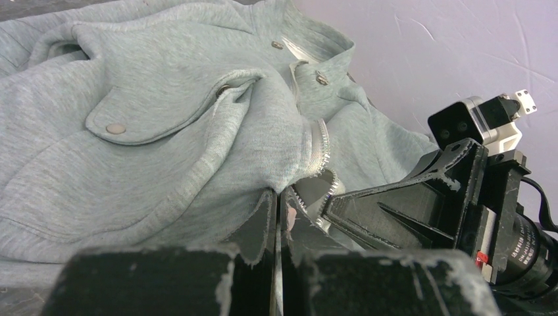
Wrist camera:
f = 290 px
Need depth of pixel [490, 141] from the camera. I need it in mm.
218mm

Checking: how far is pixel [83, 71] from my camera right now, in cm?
26.1cm

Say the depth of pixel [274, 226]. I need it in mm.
98mm

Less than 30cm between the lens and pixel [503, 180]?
Yes

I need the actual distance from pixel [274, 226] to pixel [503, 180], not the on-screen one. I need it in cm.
16.5cm

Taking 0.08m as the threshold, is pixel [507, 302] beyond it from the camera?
Yes

